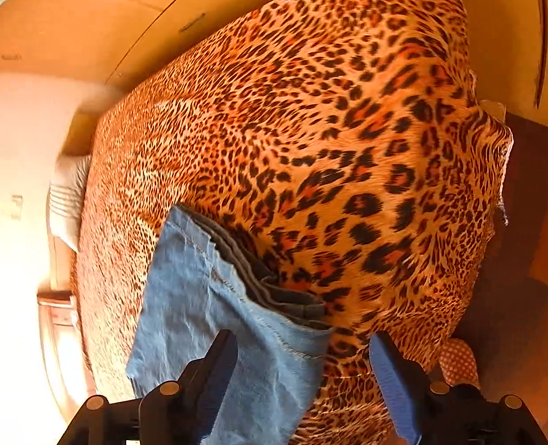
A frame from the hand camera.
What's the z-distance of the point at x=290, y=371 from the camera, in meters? 0.163 meters
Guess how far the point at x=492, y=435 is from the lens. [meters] 0.039 meters
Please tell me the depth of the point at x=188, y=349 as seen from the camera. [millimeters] 249 millimeters
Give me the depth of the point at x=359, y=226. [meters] 0.168 meters
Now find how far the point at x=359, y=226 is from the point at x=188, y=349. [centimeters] 21.1 centimeters
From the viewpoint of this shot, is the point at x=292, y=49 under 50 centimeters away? Yes
